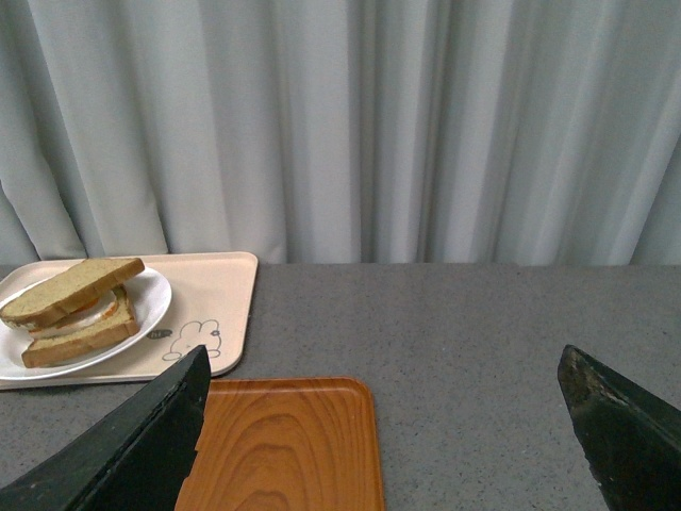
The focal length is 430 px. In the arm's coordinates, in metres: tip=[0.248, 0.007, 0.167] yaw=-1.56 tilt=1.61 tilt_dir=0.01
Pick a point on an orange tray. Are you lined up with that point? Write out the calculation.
Orange tray: pixel (284, 444)
Where the gripper would land, going straight down: below the image
Error right in the image ≈ -0.070 m
Error up in the image ≈ 0.193 m
Image right, in the arm's axes = (cos(yaw), sin(yaw)) = (cos(-1.56), sin(-1.56)) = (0.011, -1.000)
Image up, in the arm's axes = (-sin(yaw), cos(yaw)) = (1.000, 0.011)
Move = error right × image right + error up × image up = -0.070 × (0.011, -1.000) + 0.193 × (1.000, 0.011) = (0.192, 0.072) m
New position = tip + move = (0.248, 0.007) + (0.192, 0.072) = (0.440, 0.079) m
Distance to move = √(0.192² + 0.072²) = 0.205 m
Lined up (within 0.02 m)? 0.205 ≥ 0.02, so no
